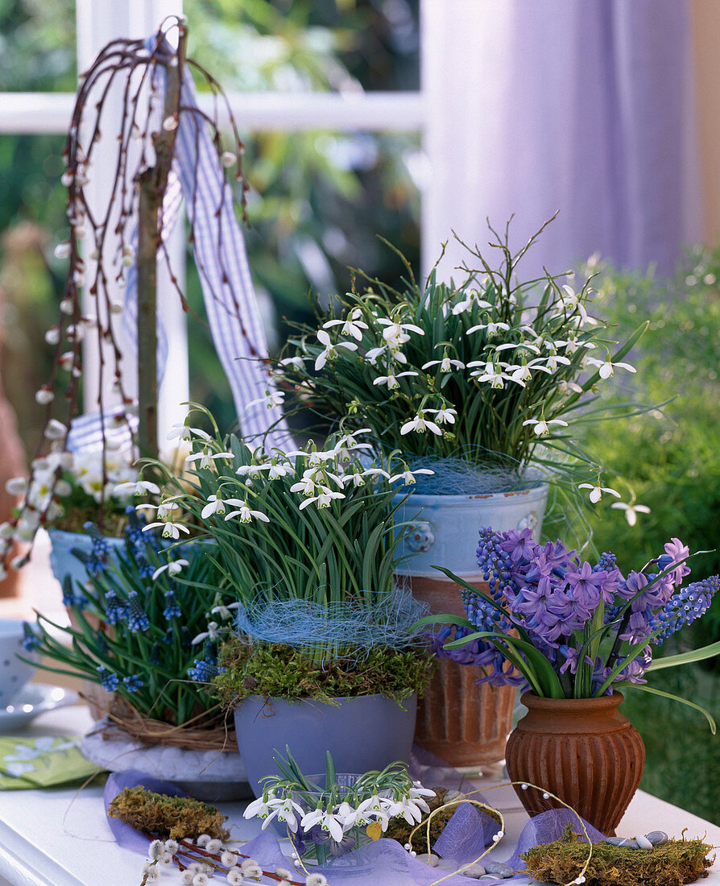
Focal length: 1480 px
From this vantage point, how far off is the moss clump at (318, 672)?

roughly 1.015 m

What's the biggest dimension of the terracotta vase at (460, 697)?

roughly 0.149 m

From the image, estimate how long the light blue ceramic pot at (461, 527) really is.

roughly 0.115 m

